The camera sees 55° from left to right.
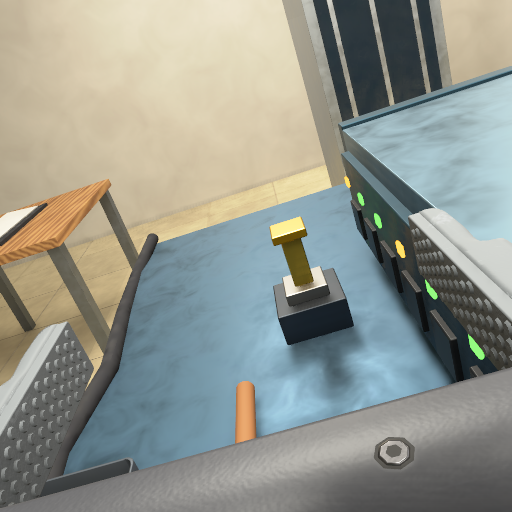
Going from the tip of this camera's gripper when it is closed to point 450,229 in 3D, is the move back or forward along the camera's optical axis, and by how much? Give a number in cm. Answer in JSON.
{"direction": "back", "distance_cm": 2.7}

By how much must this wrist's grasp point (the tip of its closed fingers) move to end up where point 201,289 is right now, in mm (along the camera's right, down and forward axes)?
(-93, 47, 712)

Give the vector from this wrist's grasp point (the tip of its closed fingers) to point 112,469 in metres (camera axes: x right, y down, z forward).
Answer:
(-0.130, 0.188, 0.302)

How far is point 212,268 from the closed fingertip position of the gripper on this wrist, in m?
0.784

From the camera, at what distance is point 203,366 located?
25.76 inches

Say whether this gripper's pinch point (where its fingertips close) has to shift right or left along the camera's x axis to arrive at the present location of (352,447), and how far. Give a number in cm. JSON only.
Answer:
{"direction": "right", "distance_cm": 1.6}

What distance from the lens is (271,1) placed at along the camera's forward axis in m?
3.912

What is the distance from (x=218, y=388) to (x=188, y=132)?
3.946 m

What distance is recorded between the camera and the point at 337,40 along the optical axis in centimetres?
224.5

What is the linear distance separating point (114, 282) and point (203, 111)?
171.0 centimetres

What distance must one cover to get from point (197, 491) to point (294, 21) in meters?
2.872

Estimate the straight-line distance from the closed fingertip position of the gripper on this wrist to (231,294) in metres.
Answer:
0.662

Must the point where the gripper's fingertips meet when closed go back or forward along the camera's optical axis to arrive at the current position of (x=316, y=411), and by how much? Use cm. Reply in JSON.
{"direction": "forward", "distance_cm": 36.0}

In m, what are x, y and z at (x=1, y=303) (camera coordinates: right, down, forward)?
(-2.029, 0.379, 3.891)

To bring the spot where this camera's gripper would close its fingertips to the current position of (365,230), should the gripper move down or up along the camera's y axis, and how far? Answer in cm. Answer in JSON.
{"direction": "up", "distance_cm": 5.0}

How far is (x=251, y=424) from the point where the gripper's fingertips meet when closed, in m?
0.379

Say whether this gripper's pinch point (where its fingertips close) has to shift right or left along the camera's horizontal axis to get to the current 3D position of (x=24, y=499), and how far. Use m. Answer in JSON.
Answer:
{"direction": "left", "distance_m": 0.048}

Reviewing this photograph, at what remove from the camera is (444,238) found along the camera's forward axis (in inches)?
4.99

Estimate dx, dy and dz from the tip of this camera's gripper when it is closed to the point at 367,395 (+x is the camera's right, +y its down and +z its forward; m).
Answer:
(0.121, 0.134, 0.357)

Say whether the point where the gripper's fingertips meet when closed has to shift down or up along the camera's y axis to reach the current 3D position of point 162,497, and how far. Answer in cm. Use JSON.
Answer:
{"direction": "down", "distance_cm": 1.8}
